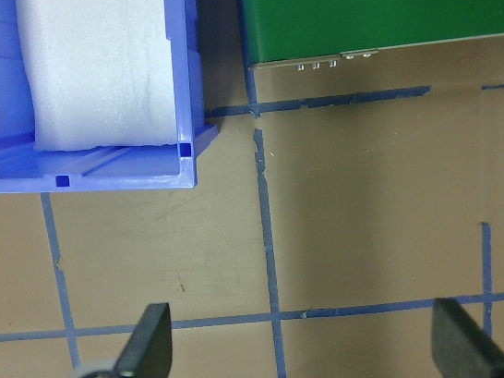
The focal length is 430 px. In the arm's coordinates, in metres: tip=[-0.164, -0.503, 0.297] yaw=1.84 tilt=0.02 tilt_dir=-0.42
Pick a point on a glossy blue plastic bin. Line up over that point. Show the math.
Glossy blue plastic bin: at (5, 164)
Going straight down, the gripper lands at: (281, 176)
Gap right in the picture ~ -0.238 m
Gap up in the picture ~ 0.029 m
Picture right, in the arm's axes = (cos(yaw), sin(yaw)) = (cos(1.84), sin(1.84)) = (-0.266, 0.964)
Picture up, in the arm's axes = (-sin(yaw), cos(yaw)) = (-0.964, -0.266)
Move = gap right * picture right + gap up * picture up = -0.238 * (-0.266, 0.964) + 0.029 * (-0.964, -0.266) = (0.035, -0.237) m
Goal = tip + move = (-0.164, -0.503) + (0.035, -0.237) = (-0.129, -0.740) m
Distance to move = sqrt(0.035**2 + (-0.237)**2) = 0.240 m
Lined up before moving (within 0.02 m)? 0.240 >= 0.02, so no
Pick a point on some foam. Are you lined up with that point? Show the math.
Foam: at (97, 54)
Going straight down, the gripper lands at: (281, 176)
Gap right in the picture ~ -0.173 m
Gap up in the picture ~ 0.126 m
Picture right, in the arm's axes = (cos(yaw), sin(yaw)) = (cos(1.84), sin(1.84)) = (-0.266, 0.964)
Picture up, in the arm's axes = (-sin(yaw), cos(yaw)) = (-0.964, -0.266)
Move = gap right * picture right + gap up * picture up = -0.173 * (-0.266, 0.964) + 0.126 * (-0.964, -0.266) = (-0.075, -0.200) m
Goal = tip + move = (-0.164, -0.503) + (-0.075, -0.200) = (-0.239, -0.703) m
Distance to move = sqrt((-0.075)**2 + (-0.200)**2) = 0.214 m
Lined up (within 0.02 m)? 0.214 >= 0.02, so no
